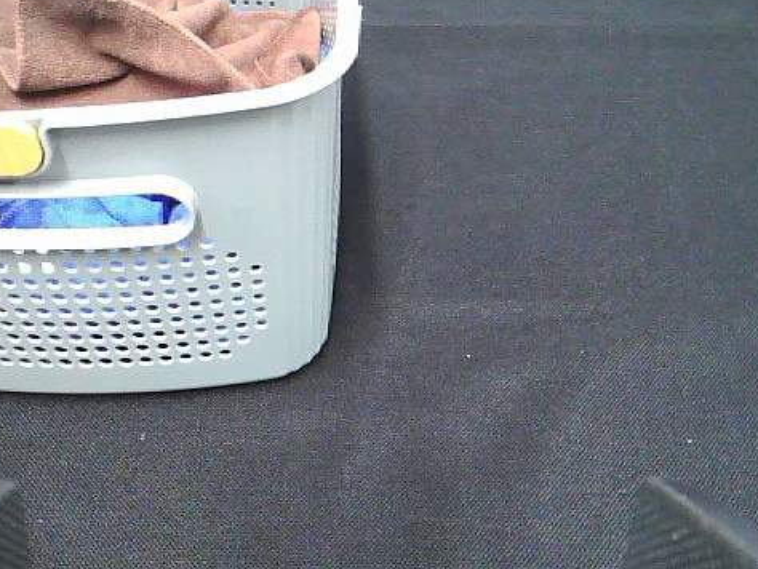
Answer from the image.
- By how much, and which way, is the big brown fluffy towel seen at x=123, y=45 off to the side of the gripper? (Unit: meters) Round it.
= left: 0.11
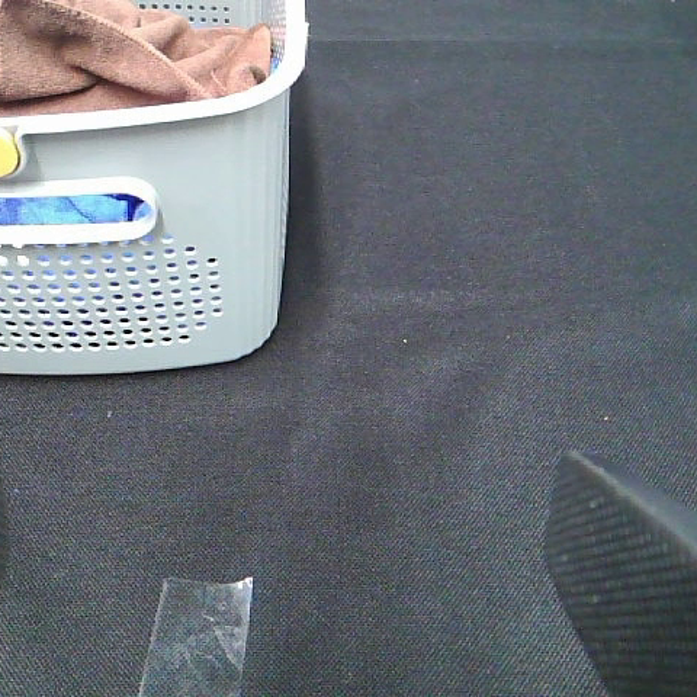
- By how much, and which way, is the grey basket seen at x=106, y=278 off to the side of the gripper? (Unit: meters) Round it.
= left: 0.08
